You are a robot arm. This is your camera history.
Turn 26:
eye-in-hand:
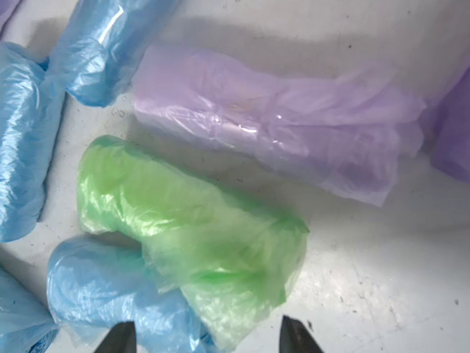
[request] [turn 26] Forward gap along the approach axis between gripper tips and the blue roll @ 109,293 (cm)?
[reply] approx. 4 cm
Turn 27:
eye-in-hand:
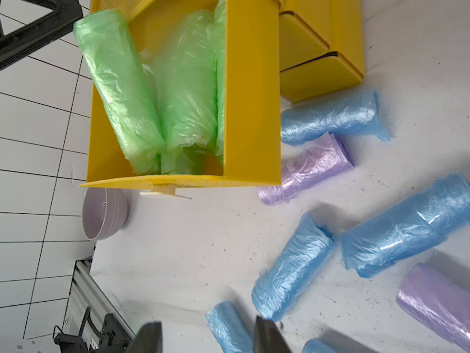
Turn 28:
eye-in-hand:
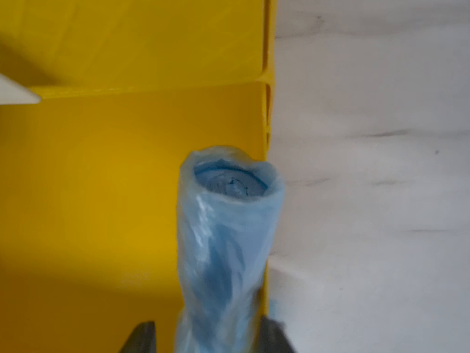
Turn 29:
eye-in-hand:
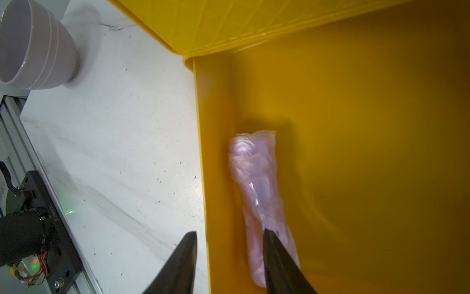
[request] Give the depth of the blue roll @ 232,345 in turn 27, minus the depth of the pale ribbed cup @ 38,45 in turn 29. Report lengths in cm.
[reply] 14 cm
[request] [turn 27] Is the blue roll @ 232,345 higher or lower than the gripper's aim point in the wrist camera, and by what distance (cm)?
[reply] 25 cm down
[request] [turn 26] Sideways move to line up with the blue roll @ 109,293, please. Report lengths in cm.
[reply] 5 cm left
